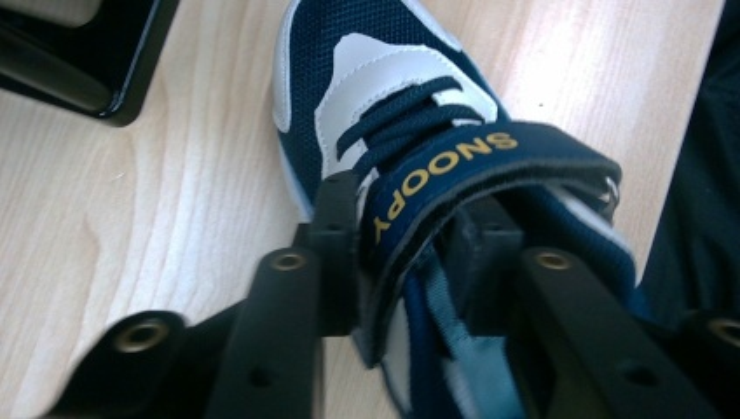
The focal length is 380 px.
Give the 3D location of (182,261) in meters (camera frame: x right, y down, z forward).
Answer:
(-0.091, 0.025, 0.183)

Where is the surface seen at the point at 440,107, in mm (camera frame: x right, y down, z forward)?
(22, -32, 117)

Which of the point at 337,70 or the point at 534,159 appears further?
the point at 337,70

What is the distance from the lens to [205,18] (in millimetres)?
190

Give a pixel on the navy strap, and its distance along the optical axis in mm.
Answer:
(454,175), 85 mm

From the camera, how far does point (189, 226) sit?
0.603ft

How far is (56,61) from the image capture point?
150 mm

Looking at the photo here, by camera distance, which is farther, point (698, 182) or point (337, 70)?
point (698, 182)

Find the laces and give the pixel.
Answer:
(411, 123)

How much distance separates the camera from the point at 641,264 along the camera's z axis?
0.17 m

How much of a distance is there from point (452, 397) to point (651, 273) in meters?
0.22

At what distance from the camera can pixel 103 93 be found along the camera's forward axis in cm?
17.2

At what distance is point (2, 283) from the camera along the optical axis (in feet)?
0.62

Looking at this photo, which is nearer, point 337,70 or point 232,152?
point 337,70

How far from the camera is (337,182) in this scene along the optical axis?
103mm

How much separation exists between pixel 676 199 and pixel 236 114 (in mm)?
269

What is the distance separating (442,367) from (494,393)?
0.01 metres

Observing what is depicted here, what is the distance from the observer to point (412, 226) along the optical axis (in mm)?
85

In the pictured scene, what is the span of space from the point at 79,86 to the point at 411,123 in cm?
14.8
